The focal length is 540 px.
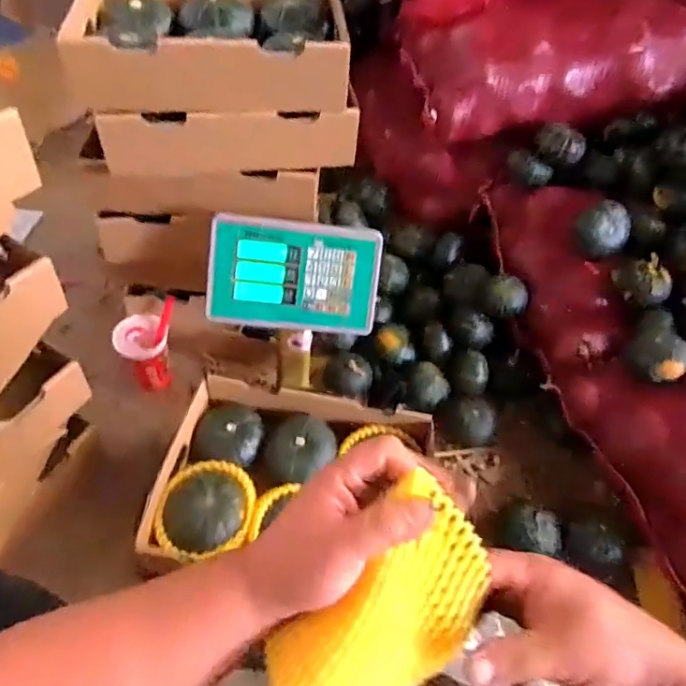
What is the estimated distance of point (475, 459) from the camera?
0.977 metres

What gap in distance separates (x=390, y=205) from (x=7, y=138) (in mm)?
883

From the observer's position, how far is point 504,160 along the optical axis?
3.705ft

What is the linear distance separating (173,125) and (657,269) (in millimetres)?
823

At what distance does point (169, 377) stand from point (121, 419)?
0.370 ft

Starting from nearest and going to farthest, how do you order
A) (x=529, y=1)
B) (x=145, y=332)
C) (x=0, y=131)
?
(x=0, y=131) → (x=145, y=332) → (x=529, y=1)

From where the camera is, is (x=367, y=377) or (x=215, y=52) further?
(x=367, y=377)

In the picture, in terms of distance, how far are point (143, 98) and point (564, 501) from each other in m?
0.940

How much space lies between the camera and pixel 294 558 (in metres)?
0.291

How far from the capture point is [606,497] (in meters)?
0.918

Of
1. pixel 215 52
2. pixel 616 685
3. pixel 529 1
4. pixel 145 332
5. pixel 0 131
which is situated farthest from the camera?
pixel 529 1

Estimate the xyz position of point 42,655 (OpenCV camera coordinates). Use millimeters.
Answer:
(-157, 163, 293)

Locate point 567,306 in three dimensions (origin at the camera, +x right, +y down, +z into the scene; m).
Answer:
(0.432, -0.071, 1.031)

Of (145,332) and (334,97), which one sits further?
(145,332)

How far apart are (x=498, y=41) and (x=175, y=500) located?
105.9 centimetres

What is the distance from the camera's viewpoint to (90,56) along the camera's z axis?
24.51 inches

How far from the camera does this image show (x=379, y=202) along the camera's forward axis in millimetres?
1285

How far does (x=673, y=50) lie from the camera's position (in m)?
1.061

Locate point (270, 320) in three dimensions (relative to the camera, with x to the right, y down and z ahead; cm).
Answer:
(-10.6, -3.4, 79.4)

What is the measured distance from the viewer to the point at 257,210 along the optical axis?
31.81 inches

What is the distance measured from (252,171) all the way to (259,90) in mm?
119

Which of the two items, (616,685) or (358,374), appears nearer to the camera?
(616,685)

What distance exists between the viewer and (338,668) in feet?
0.931
